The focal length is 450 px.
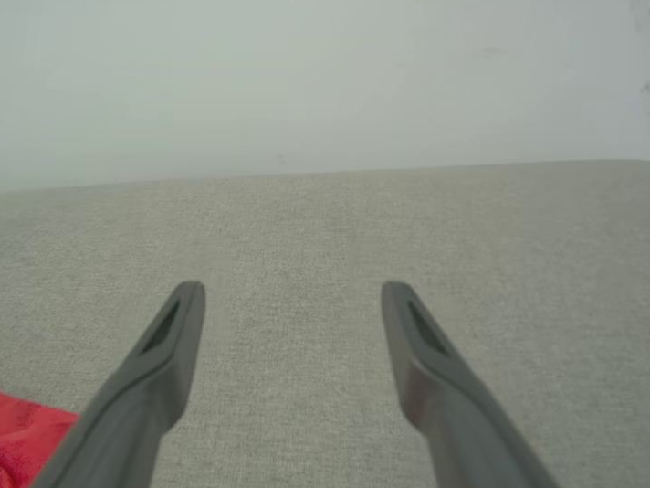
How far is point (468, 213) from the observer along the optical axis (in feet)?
1.27

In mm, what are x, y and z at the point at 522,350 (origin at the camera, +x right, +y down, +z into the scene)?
(115, 62, 266)

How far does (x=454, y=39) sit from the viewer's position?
1.792 feet

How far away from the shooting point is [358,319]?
290 millimetres

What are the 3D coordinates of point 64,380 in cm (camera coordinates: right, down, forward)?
(-16.4, 8.5, 26.1)

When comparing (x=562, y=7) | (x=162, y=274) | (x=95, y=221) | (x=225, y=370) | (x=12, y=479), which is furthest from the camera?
(x=562, y=7)

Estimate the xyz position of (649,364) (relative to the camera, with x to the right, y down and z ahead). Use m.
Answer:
(0.182, 0.067, 0.256)

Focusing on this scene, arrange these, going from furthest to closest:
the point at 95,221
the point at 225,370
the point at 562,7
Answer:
1. the point at 562,7
2. the point at 95,221
3. the point at 225,370

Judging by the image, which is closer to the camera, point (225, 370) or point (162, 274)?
point (225, 370)

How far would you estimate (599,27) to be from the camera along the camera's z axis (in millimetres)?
529

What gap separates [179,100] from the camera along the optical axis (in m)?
0.60

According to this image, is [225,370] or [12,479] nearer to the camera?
[12,479]

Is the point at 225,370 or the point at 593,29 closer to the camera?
the point at 225,370

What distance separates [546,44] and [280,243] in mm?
413

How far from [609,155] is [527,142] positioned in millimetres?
109

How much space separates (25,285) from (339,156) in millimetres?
426

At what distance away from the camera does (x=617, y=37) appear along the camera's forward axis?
1.745 feet

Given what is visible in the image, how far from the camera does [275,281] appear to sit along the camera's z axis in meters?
0.33

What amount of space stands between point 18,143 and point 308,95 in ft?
1.49

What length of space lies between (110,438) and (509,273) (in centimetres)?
30.2

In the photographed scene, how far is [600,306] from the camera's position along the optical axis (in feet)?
0.96

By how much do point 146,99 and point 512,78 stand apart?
47.3cm

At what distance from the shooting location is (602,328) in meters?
0.28
